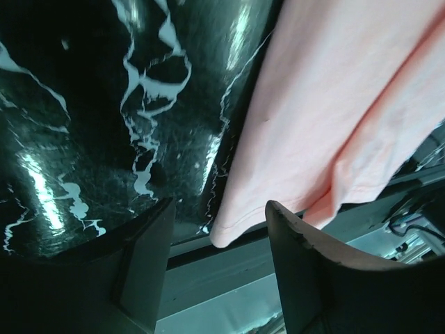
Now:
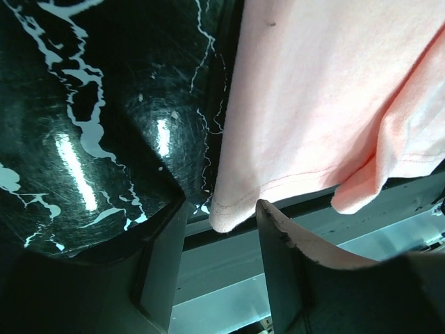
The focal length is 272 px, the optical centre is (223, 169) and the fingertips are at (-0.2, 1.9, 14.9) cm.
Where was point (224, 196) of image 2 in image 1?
[225, 220]
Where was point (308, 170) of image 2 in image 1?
[283, 199]
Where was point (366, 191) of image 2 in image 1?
[326, 214]
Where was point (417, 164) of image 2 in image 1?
[364, 193]
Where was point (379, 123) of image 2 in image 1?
[332, 166]
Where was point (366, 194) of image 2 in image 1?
[326, 217]
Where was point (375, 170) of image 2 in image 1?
[332, 199]
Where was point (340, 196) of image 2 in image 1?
[307, 218]
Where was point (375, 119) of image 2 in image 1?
[330, 163]
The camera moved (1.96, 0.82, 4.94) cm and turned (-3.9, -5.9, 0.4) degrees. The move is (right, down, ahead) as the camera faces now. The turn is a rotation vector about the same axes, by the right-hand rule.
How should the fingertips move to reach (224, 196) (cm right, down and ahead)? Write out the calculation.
Match in image 1: (225, 220)
Lens distortion: small
Corrected for the turn = (225, 220) rotated by (3.9, 5.9, -0.4) degrees = (253, 201)
Parallax in x = 253 - 224 = 29 px
Pixels from centre = 253 - 223 = 30 px
Depth = (focal length * move right - pixels from centre * move ahead) / parallax = (272 * 1.96 - 30 * 4.94) / 29 = (533.12 - 148.2) / 29 = 384.92 / 29 = 13.3 cm
Right of the camera = (x - centre x) * depth / focal length = (224 - 223) * 13.3 / 272 = 0.0 cm
Down from the camera = (y - centre y) * depth / focal length = (196 - 169) * 13.3 / 272 = 1.3 cm
Offset = (right, down, depth) - fingertips = (0.0, 1.3, 13.3) - (-0.2, 1.9, 14.9) = (0.2, -0.6, -1.6) cm
Between the fingers? maybe
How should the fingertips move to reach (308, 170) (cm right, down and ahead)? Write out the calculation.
Match in image 1: (283, 199)
Lens distortion: small, but the parallax is too slight for a reliable depth
Depth: about 15.6 cm
Right of the camera = (x - centre x) * depth / focal length = (308 - 223) * 15.6 / 272 = 4.9 cm
Down from the camera = (y - centre y) * depth / focal length = (170 - 169) * 15.6 / 272 = 0.1 cm
Offset = (right, down, depth) - fingertips = (4.9, 0.1, 15.6) - (-0.2, 1.9, 14.9) = (5.1, -1.8, 0.7) cm
Between the fingers? no
